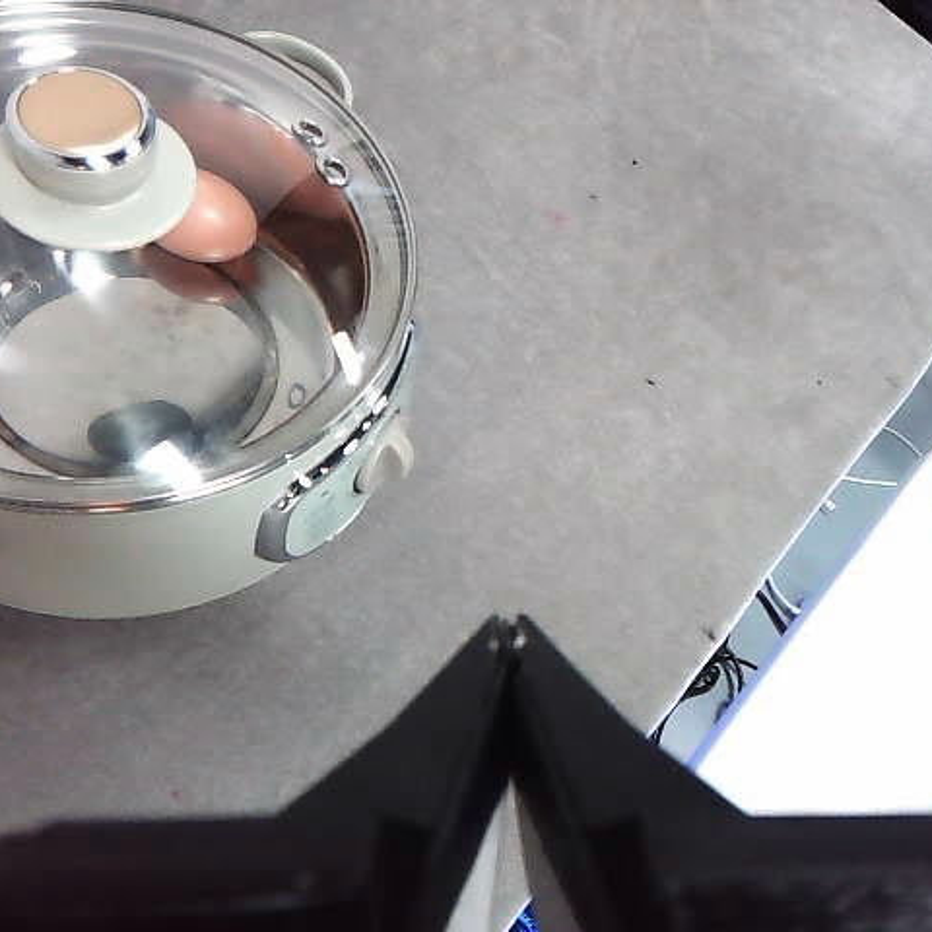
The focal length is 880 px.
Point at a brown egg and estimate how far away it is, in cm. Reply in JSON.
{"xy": [212, 216], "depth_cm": 42.0}
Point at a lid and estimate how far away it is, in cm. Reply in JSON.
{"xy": [166, 371], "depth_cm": 44.0}
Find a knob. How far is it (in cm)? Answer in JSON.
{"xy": [88, 146], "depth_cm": 28.9}
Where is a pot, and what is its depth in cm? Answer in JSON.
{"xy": [146, 554], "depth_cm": 32.6}
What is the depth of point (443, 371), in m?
0.51
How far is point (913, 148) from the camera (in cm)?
71.9
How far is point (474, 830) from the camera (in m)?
0.10
